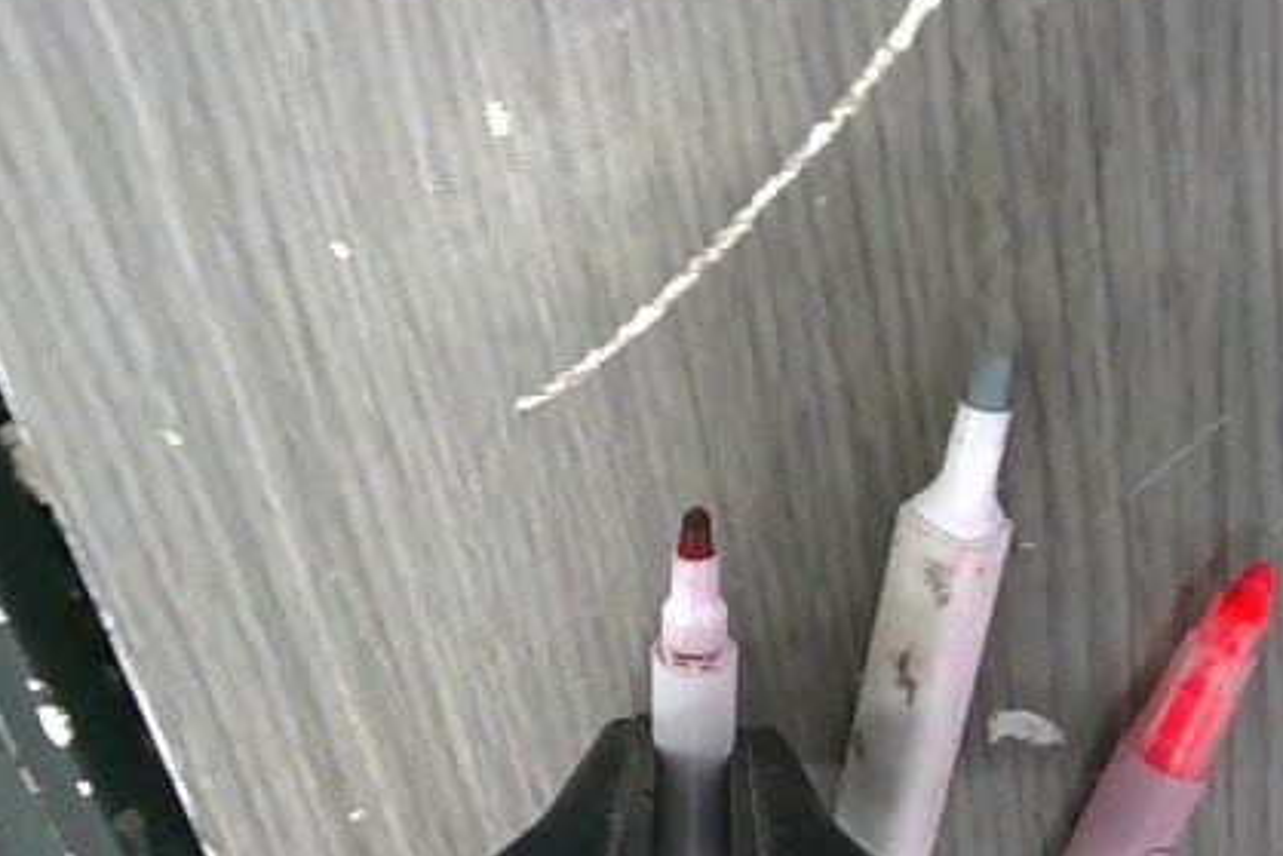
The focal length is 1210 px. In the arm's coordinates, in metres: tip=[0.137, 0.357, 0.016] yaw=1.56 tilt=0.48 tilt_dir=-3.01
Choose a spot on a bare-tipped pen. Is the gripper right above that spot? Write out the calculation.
Bare-tipped pen: pixel (692, 633)
Where the gripper would land: (697, 729)
Error right in the picture ≈ 0.002 m
Error up in the picture ≈ 0.023 m
Picture right, in the arm's axes = (cos(yaw), sin(yaw)) = (cos(1.56), sin(1.56)) = (0.011, 1.000)
Picture up, in the arm's axes = (-sin(yaw), cos(yaw)) = (-1.000, 0.011)
Move = error right × picture right + error up × picture up = 0.002 × (0.011, 1.000) + 0.023 × (-1.000, 0.011) = (-0.023, 0.002) m
Goal = tip + move = (0.137, 0.357) + (-0.023, 0.002) = (0.114, 0.359) m
Length of the move = √((-0.023)² + 0.002²) = 0.023 m
Lined up (within 0.02 m)? 0.023 ≥ 0.02, so no
